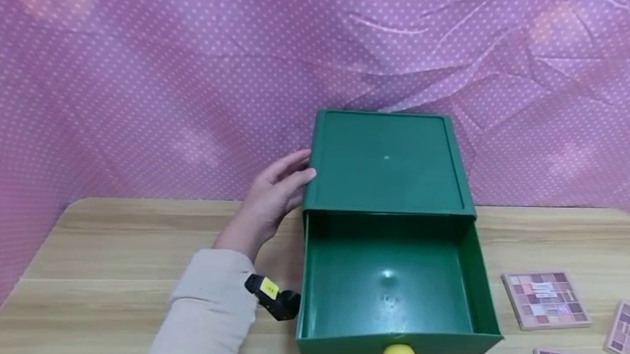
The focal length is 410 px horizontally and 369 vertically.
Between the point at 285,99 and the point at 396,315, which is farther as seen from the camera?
the point at 285,99

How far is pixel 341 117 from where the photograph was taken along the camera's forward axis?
0.597 meters

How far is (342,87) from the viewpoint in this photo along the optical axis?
584 millimetres

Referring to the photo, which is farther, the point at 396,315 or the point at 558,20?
the point at 558,20

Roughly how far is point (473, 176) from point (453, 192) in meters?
0.267

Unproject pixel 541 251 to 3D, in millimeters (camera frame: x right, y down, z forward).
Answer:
(378, 136, 638)

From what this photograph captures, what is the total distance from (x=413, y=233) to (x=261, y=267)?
9.96 inches

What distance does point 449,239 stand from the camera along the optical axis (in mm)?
471

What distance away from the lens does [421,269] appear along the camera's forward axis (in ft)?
1.463

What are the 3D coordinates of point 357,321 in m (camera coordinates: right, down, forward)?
(0.042, 0.164, 0.409)

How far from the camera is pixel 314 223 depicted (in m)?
0.494

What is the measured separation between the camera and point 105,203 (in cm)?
75.3

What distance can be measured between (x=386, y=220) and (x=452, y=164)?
0.362 ft

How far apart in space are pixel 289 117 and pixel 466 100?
26.0cm

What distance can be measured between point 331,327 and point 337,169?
0.639 feet

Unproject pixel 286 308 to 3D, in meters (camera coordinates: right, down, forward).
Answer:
(-0.027, 0.141, 0.394)

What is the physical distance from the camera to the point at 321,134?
53.4 centimetres

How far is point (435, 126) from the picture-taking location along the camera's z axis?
56.6 centimetres

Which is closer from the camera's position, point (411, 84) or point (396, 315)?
point (396, 315)

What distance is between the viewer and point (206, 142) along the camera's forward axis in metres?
0.673

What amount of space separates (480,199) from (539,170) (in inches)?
4.41
